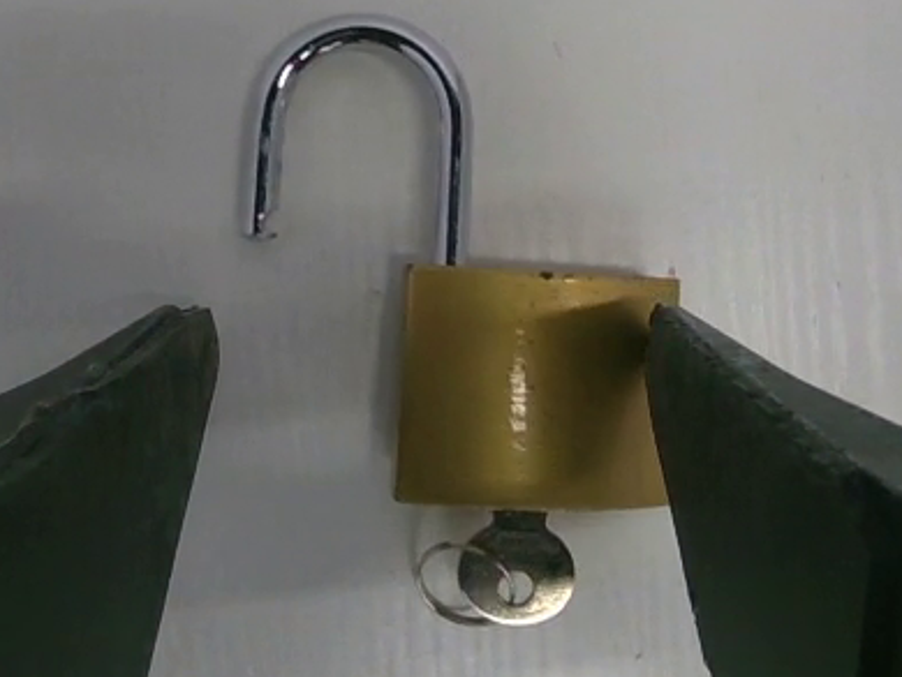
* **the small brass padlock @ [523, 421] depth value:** 14.5 cm
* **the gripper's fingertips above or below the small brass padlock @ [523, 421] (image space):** above
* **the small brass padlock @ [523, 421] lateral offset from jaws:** 1.6 cm to the right
